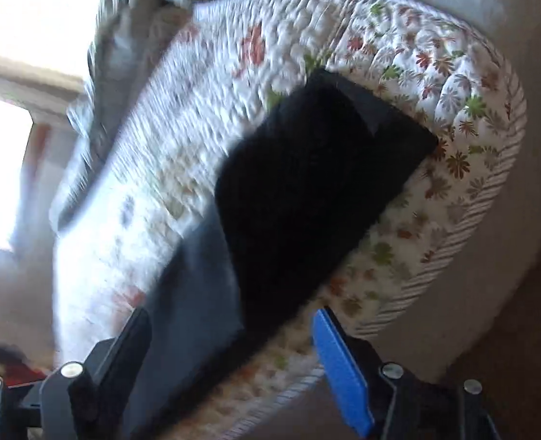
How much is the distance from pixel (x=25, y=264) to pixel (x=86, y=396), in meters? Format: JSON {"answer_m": 2.956}
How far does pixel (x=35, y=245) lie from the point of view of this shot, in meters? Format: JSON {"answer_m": 2.009}
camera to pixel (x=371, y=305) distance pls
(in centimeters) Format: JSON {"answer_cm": 14.0}
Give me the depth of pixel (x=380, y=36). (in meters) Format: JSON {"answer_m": 0.153}
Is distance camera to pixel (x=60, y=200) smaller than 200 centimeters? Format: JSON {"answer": true}
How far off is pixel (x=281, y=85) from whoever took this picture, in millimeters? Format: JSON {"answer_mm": 212}
